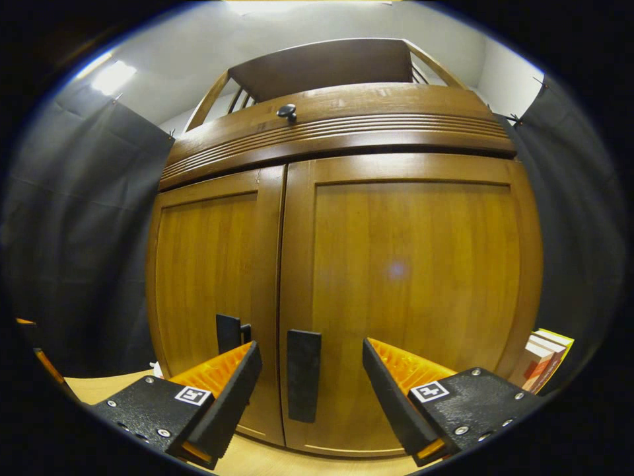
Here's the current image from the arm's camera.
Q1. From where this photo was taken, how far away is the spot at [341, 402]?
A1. From where the picture was taken, the spot at [341, 402] is about 17.7 cm away.

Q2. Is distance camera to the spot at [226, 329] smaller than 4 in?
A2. no

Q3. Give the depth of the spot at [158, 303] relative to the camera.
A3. The z-distance from the camera to the spot at [158, 303] is 28.5 cm.

